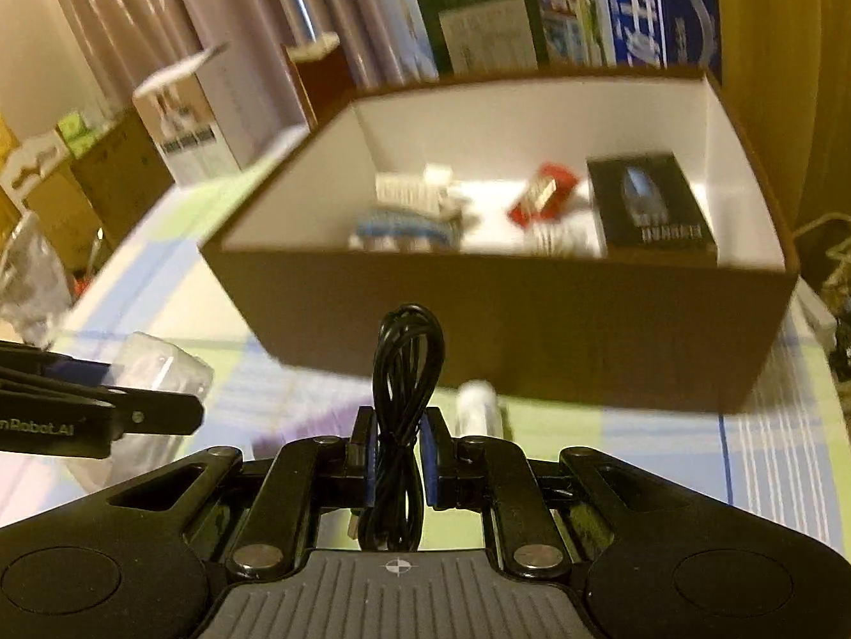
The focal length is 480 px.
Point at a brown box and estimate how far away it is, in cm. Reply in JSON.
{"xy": [662, 336], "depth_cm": 20.2}
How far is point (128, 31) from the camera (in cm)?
141.2
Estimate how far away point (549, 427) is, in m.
0.266
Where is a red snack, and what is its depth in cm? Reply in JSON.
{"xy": [552, 183], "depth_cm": 37.8}
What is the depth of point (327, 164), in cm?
41.7
